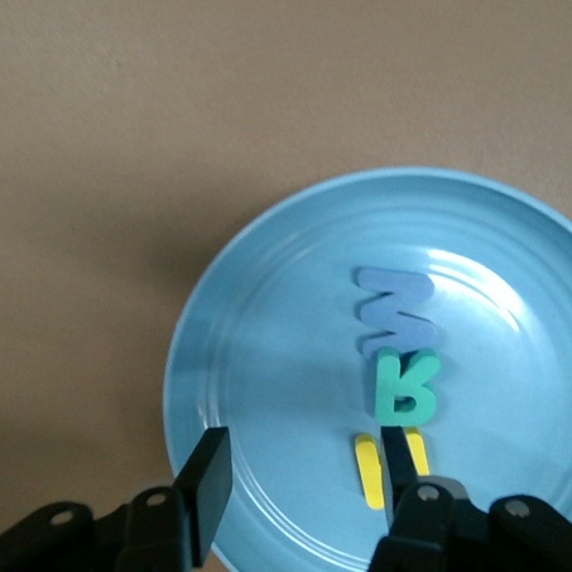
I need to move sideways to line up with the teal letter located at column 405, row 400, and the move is 41mm right.
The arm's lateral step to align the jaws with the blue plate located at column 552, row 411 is 101mm right.
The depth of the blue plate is 203mm.
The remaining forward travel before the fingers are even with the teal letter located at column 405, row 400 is 46mm.
